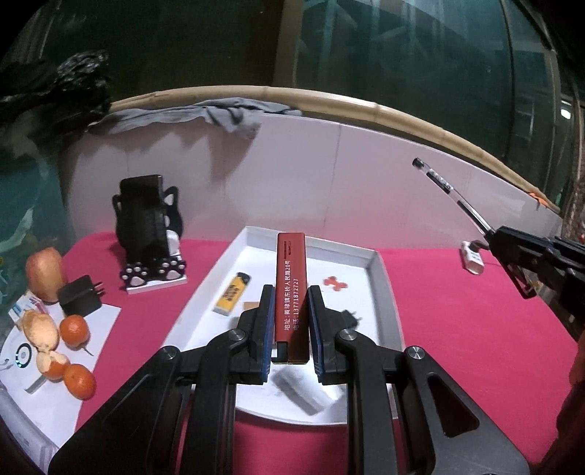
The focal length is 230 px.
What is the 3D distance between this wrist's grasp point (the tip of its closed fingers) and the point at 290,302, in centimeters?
1.5

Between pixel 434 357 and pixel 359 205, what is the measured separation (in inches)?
12.22

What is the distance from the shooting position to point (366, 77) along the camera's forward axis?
47.3cm

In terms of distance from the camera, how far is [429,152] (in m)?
0.39

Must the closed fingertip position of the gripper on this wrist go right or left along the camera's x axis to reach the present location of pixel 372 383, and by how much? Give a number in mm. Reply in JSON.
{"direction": "right", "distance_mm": 25}

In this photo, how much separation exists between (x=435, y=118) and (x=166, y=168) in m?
0.78

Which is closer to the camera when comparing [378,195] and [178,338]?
[178,338]

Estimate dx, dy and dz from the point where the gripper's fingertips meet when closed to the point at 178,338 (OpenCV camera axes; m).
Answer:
(-0.121, 0.074, 0.079)

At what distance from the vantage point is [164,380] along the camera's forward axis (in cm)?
5.3

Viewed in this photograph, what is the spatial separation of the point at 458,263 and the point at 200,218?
614 mm

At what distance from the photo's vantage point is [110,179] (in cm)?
32.9

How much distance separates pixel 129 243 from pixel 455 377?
50.3 centimetres

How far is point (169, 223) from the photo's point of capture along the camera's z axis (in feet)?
1.14

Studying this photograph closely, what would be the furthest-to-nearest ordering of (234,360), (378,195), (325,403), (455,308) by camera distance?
(378,195)
(455,308)
(325,403)
(234,360)

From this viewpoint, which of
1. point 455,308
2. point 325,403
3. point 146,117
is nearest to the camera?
point 325,403

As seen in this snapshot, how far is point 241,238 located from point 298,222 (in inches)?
4.55

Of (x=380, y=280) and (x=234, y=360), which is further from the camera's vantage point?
(x=380, y=280)

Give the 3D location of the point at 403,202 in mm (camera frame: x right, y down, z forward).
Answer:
(247, -78, 441)

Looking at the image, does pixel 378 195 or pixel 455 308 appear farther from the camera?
pixel 378 195

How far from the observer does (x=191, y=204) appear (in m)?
0.39

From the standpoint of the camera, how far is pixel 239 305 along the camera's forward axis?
0.30m

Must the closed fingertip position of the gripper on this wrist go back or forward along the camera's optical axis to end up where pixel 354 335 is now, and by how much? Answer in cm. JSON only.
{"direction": "back", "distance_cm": 5.3}

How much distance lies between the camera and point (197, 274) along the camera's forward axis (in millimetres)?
338

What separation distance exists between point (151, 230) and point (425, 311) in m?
0.46

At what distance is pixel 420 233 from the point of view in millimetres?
486

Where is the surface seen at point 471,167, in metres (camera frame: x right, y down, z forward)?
(0.470, -0.184, 0.416)

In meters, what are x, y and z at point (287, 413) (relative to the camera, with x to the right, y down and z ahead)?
(-0.001, 0.172, 0.174)
